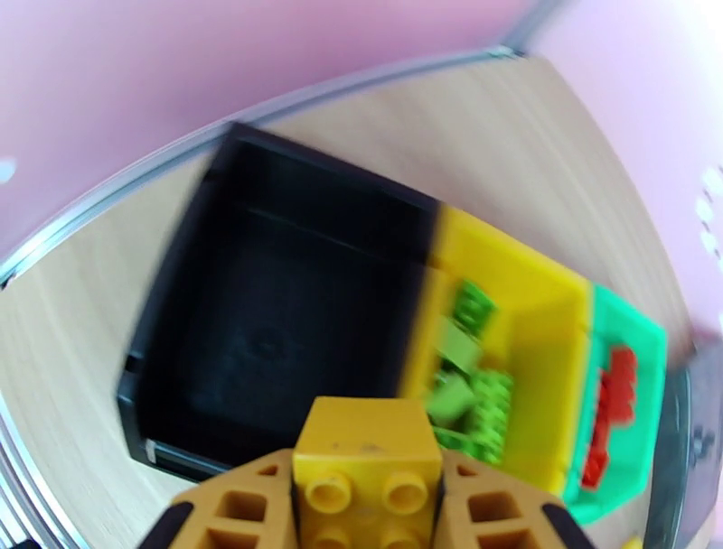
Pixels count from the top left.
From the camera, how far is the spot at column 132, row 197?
218mm.
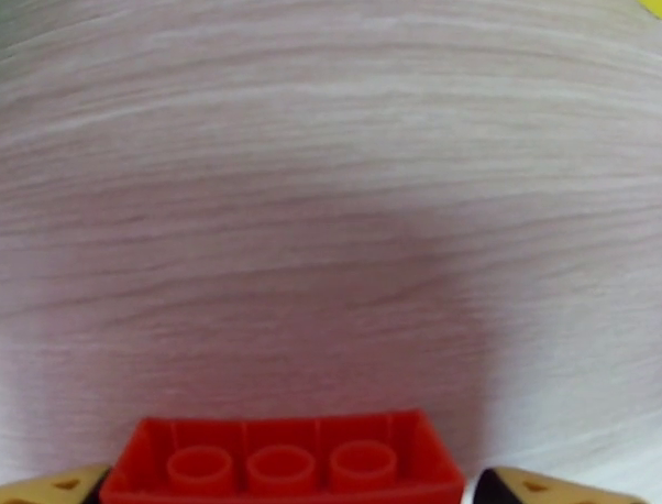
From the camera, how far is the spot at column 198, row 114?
87mm.
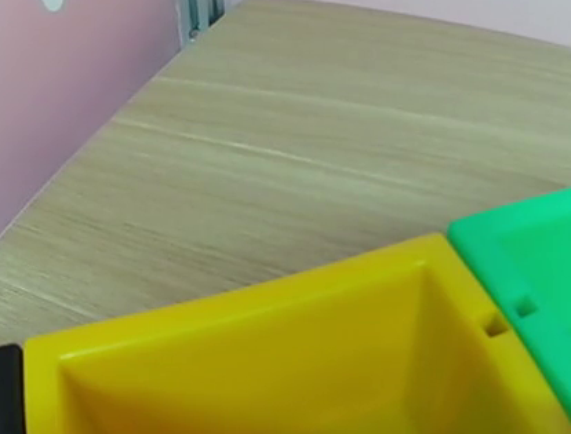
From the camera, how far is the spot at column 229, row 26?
441mm.
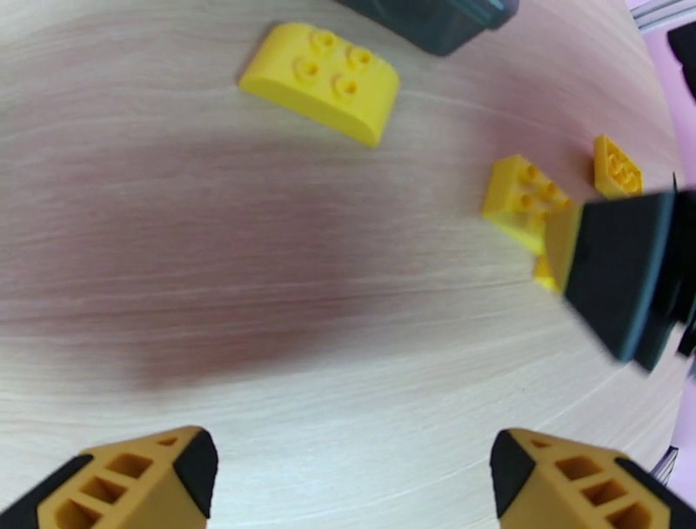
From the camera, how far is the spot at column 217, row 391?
127mm.
